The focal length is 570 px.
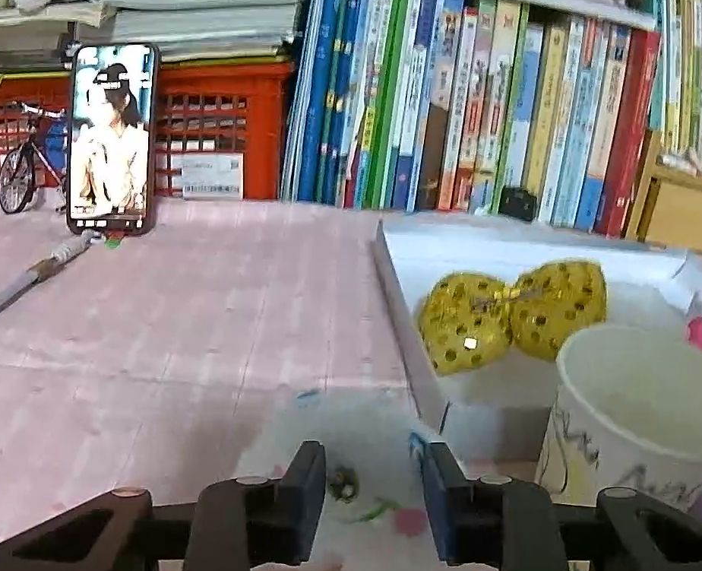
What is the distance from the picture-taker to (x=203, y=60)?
1.465 ft

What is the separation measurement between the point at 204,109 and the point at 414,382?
1.083 feet

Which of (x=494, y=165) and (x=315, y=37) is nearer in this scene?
(x=315, y=37)

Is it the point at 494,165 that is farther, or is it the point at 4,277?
the point at 494,165

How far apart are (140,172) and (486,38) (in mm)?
343

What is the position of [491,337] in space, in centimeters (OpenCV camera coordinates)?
(7.3, 2.7, 29.1)

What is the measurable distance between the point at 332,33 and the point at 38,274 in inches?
12.56

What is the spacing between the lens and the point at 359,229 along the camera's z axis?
1.597 ft

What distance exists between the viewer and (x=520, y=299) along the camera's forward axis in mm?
295

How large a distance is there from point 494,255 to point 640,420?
0.262 meters

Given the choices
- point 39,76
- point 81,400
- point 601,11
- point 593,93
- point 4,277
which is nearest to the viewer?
point 81,400

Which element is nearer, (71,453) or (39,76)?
(71,453)

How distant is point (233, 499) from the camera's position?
0.092 m

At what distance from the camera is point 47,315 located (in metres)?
0.329

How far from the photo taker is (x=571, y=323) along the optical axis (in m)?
0.271

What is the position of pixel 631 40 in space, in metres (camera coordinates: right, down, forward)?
(0.284, -0.257, 0.495)

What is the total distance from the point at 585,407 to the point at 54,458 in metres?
0.222

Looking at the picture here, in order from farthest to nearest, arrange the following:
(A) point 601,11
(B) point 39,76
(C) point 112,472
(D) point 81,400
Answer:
(A) point 601,11 > (B) point 39,76 > (D) point 81,400 > (C) point 112,472

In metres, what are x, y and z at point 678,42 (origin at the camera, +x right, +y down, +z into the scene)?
(0.362, -0.281, 0.520)

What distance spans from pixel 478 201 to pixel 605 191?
0.143m

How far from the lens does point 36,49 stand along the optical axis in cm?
43.8

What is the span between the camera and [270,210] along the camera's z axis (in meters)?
0.500

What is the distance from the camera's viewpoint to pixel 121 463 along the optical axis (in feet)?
0.755
